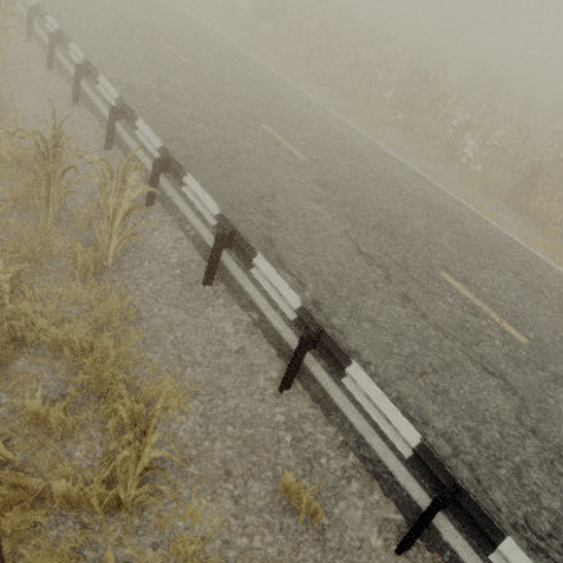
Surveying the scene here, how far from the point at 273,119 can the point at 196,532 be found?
10.4 meters

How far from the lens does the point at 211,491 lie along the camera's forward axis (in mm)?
5151

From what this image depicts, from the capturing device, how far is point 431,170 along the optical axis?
14221mm

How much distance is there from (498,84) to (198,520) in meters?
23.0

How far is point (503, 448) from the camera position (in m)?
6.46

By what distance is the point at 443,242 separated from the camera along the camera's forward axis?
10388 mm

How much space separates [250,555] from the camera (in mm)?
4809

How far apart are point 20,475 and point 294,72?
17052 mm

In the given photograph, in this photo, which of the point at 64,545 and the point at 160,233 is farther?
the point at 160,233

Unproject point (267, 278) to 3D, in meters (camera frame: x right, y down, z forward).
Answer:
(-0.19, -0.05, 6.69)

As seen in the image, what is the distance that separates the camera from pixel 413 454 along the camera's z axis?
5.33 meters

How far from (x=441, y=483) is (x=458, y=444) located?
1.41 m

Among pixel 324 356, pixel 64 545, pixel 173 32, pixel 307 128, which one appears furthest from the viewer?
pixel 173 32

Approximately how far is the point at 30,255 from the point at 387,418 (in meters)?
4.70

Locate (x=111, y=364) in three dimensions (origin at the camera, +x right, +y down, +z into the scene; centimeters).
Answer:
(-168, 80, 531)

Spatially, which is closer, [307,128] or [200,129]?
[200,129]

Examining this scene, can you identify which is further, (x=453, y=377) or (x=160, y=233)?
(x=160, y=233)

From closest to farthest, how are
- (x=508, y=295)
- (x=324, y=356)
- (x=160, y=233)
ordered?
(x=324, y=356)
(x=160, y=233)
(x=508, y=295)

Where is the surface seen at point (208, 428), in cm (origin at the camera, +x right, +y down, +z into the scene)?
(-76, 150, 569)

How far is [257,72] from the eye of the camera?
54.0 ft

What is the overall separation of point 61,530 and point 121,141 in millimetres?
7377

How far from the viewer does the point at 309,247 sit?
876 centimetres
